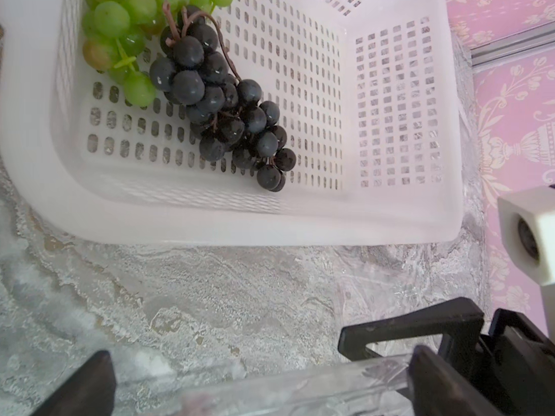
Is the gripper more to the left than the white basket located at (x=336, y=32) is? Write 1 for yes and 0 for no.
1
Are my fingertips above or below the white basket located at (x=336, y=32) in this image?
Below.
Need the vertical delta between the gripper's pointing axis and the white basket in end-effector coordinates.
Up by 4.3cm.
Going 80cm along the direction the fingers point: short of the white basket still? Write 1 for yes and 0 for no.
0
